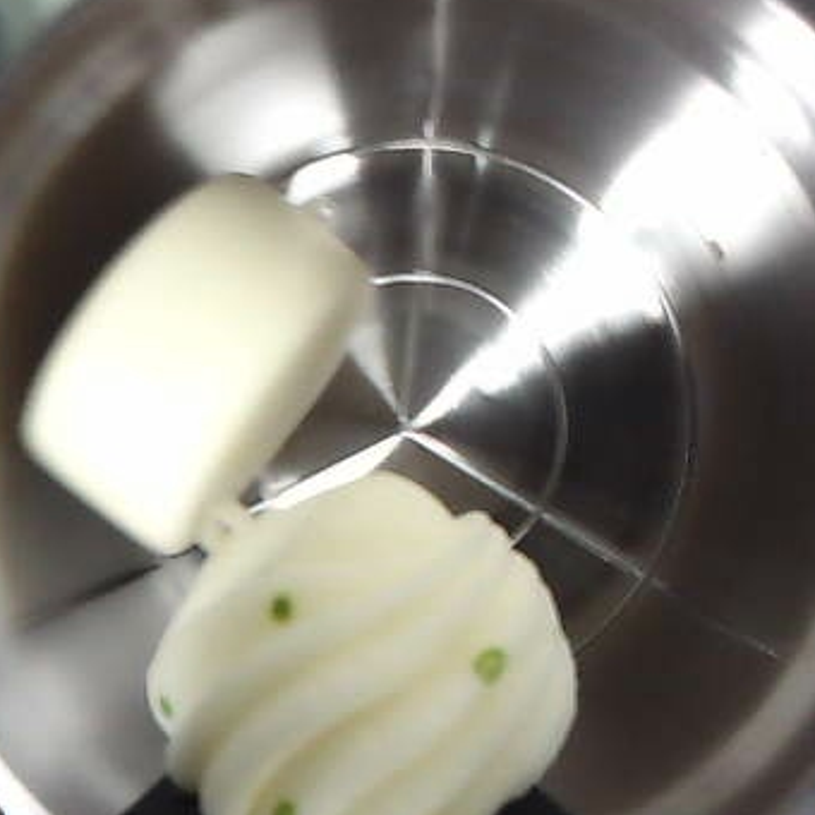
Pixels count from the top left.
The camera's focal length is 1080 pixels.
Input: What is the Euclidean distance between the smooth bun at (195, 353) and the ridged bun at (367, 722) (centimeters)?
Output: ~8.2 centimeters
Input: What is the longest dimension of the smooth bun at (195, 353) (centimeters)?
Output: 6.1 centimeters, roughly.
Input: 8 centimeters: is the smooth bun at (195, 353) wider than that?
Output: No
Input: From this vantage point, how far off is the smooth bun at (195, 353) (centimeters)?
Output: I'd say 16.5 centimeters.
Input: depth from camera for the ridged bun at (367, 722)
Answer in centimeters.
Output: Depth: 10.0 centimeters.
